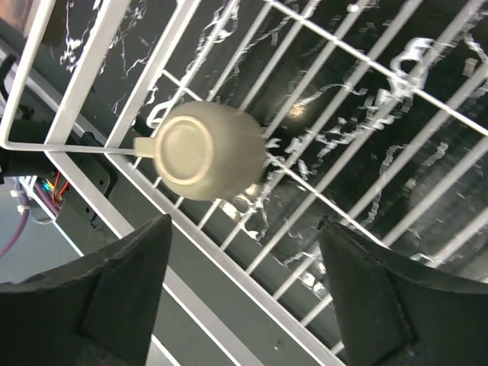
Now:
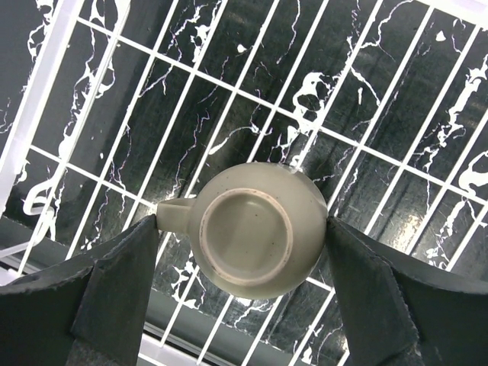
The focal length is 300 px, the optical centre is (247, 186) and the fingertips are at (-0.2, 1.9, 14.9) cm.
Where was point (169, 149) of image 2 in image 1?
[263, 93]
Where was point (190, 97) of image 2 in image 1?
[294, 49]
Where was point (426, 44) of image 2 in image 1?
out of view
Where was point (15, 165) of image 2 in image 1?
[149, 83]
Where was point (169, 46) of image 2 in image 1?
[289, 1]
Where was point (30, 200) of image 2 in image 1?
[151, 116]
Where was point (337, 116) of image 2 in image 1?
[438, 86]
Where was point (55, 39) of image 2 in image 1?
out of view
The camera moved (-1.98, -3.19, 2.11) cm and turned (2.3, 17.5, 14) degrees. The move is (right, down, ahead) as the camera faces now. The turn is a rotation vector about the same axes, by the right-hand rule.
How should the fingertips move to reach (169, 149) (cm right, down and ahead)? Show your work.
Same point in image 1: (263, 93)
Lens distortion: small
With the camera's turn undone = (263, 93) rotated by (-2.3, -17.5, -14) degrees = (148, 113)
Shift in y = 113 − 149 = -36 px
Pixels from centre = 113 − 186 = -73 px
Depth = (focal length × move down − pixels from centre × move ahead) / shift = (300 × (-3.19) − (-73) × 2.11) / (-36) = (-957 − (-154.03)) / (-36) = -802.97 / (-36) = 22.3 cm
Right of the camera = (x − centre x) × depth / focal length = (169 − 247) × 22.3 / 300 = -5.8 cm
Down from the camera = (y − centre y) × depth / focal length = (149 − 186) × 22.3 / 300 = -2.8 cm
Offset = (right, down, depth) − fingertips = (-5.8, -2.8, 22.3) − (-0.2, 1.9, 14.9) = (-5.6, -4.7, 7.4) cm
Would closing now pinch that exact spot? no
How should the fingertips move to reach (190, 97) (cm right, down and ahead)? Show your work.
Same point in image 1: (294, 49)
Lens distortion: small
With the camera's turn undone = (294, 49) rotated by (-2.3, -17.5, -14) degrees = (169, 65)
Shift in y = 65 − 97 = -32 px
Pixels from centre = 65 − 186 = -121 px
Depth = (focal length × move down − pixels from centre × move ahead) / shift = (300 × (-3.19) − (-121) × 2.11) / (-32) = (-957 − (-255.31)) / (-32) = -701.69 / (-32) = 21.9 cm
Right of the camera = (x − centre x) × depth / focal length = (190 − 247) × 21.9 / 300 = -4.2 cm
Down from the camera = (y − centre y) × depth / focal length = (97 − 186) × 21.9 / 300 = -6.5 cm
Offset = (right, down, depth) − fingertips = (-4.2, -6.5, 21.9) − (-0.2, 1.9, 14.9) = (-4.0, -8.4, 7.0) cm
Would closing now pinch that exact spot? no
